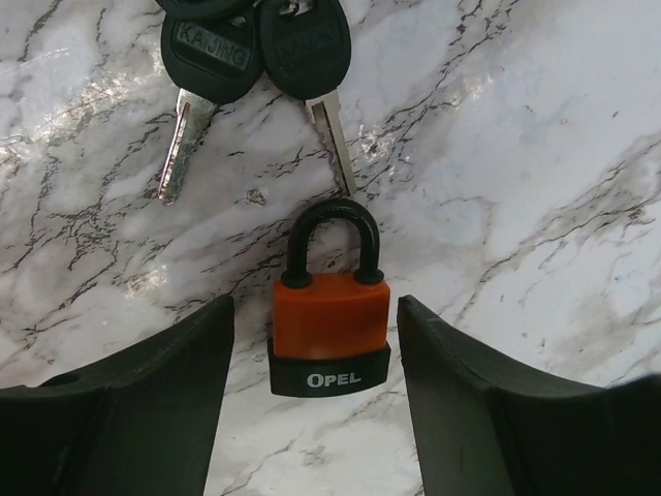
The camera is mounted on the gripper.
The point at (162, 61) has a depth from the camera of 11 centimeters.
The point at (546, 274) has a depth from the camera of 18 centimeters.
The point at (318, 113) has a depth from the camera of 12 centimeters.
